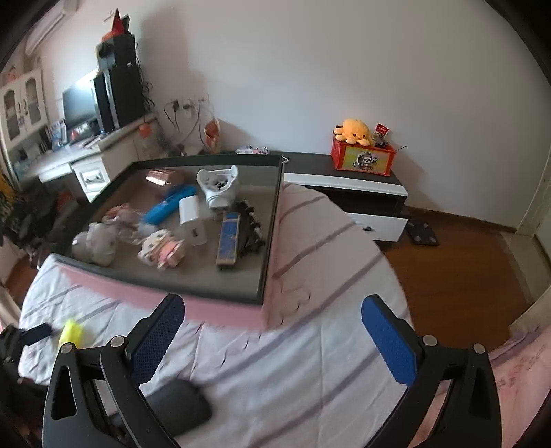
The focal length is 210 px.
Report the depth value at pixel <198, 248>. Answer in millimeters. Somewhere near 240 mm.
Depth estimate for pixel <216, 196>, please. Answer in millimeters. I'd estimate 263 mm.
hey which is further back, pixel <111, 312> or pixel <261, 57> Pixel <261, 57> is deeper.
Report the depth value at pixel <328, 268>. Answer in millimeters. Approximately 220 mm.
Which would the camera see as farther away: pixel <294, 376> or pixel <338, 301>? Pixel <338, 301> is more distant.
